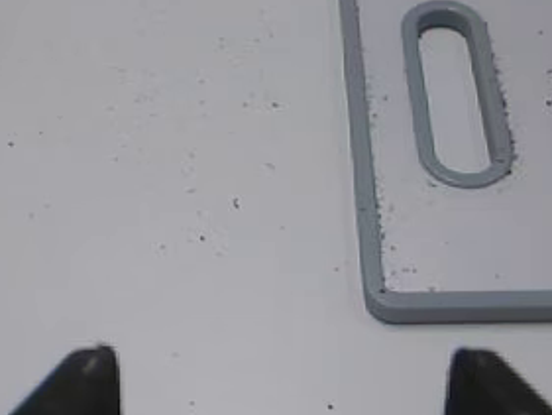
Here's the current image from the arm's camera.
sensor-to-board @ 364,197 distance ... 16 in
spatial distance the board @ 364,197 to the spot at pixel 262,30 ... 4 in
closer to camera (the spot at pixel 272,303 vs the spot at pixel 262,30) ... the spot at pixel 272,303
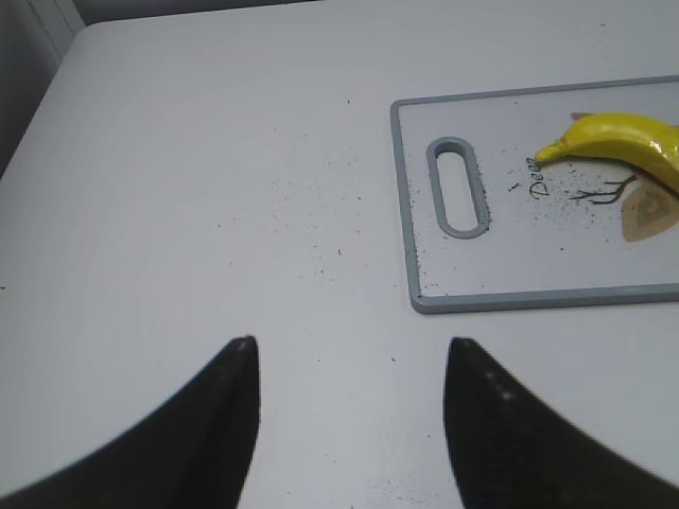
sensor-to-cutting board @ 407,212 distance ... 16 in
spatial distance the cutting board @ 407,212 to the spot at pixel 136,52 ... 15 in
closer to camera (the spot at pixel 136,52 vs the spot at pixel 369,155) ... the spot at pixel 369,155
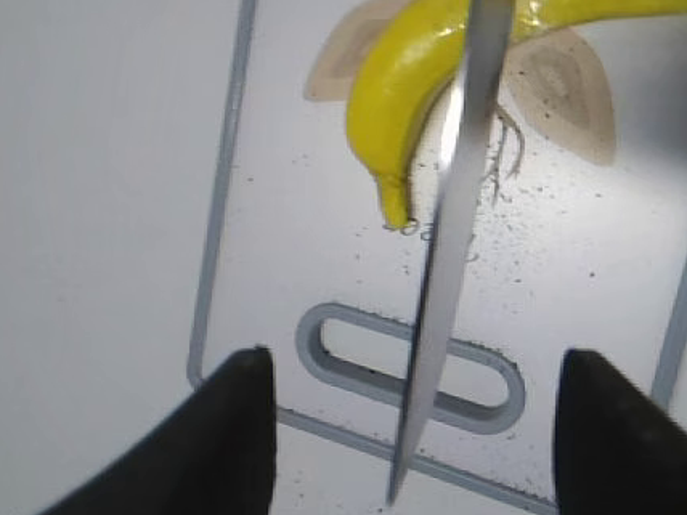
sensor-to-blade @ 467,146 distance ... 13 in
spatial distance the blade @ 467,146 to the spot at pixel 369,305 ... 4 in
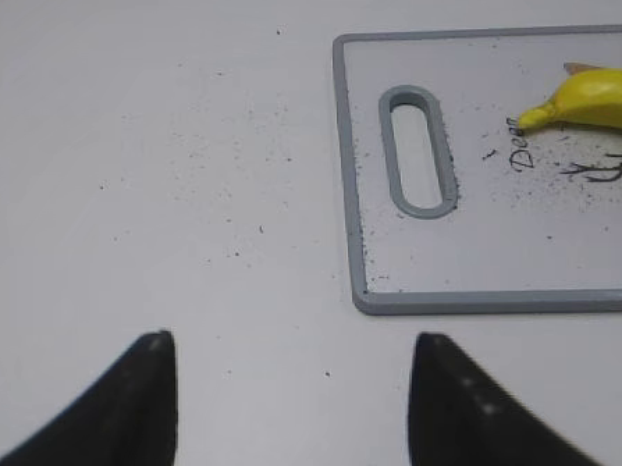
sensor-to-board @ 347,169 distance ... 17 in
spatial distance the board @ 347,169 to the spot at pixel 402,270 ... 3 in
